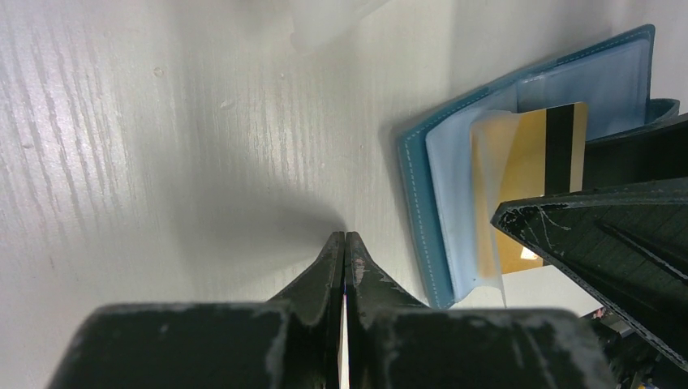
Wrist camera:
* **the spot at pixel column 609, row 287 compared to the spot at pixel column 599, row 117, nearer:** The spot at pixel column 609, row 287.
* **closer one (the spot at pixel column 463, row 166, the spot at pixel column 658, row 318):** The spot at pixel column 658, row 318.
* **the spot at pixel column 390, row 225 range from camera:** 16.2 centimetres.
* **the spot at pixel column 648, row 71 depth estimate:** 19.5 centimetres.
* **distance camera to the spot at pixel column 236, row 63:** 11.5 centimetres.
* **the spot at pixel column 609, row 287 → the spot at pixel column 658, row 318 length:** 1.6 centimetres.
